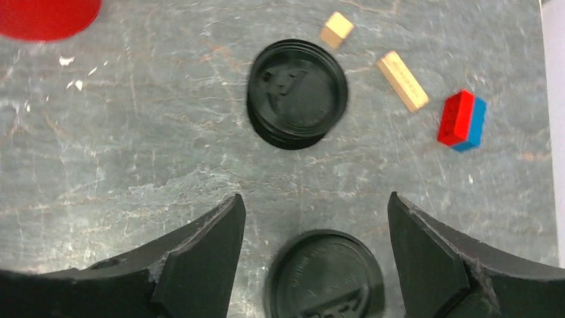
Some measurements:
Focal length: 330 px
Find: distance between gripper tips and the black lid near (324, 300).
=> 10.3 centimetres
